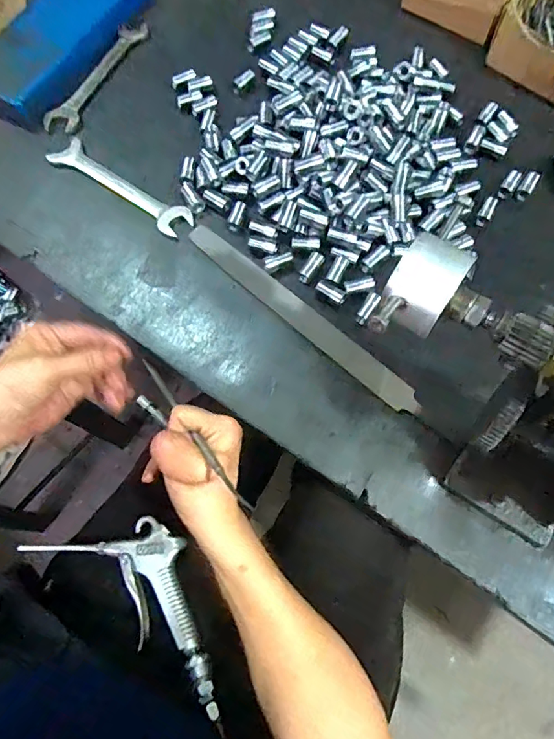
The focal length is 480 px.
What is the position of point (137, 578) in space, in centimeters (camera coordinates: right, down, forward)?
(-13.0, 19.4, 44.3)

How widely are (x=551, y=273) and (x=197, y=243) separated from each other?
32.6 centimetres

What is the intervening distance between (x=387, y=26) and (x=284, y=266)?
0.359 m

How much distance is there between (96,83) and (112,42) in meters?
0.062

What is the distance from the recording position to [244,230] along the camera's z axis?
444 millimetres

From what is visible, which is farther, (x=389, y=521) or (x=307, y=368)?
(x=307, y=368)

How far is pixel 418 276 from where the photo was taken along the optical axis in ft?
0.754

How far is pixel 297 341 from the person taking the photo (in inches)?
16.32

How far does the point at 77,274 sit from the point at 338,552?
339 mm

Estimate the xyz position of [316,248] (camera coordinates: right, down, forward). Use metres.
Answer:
(0.036, -0.111, 0.435)

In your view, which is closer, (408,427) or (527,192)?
(408,427)

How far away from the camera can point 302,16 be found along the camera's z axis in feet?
1.833

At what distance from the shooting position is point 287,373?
1.332 feet

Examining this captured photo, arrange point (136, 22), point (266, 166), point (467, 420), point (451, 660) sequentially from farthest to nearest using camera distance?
point (451, 660)
point (136, 22)
point (266, 166)
point (467, 420)

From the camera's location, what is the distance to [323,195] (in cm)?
43.5

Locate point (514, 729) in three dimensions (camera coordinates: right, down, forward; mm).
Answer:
(402, 608, 805)

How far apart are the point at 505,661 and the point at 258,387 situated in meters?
0.780

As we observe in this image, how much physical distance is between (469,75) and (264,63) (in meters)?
0.226

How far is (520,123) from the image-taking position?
0.488m

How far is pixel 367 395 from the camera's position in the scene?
0.393 meters

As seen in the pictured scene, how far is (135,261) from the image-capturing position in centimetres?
44.5

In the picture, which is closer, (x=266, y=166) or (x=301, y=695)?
(x=301, y=695)

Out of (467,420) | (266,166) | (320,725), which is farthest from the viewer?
(266,166)
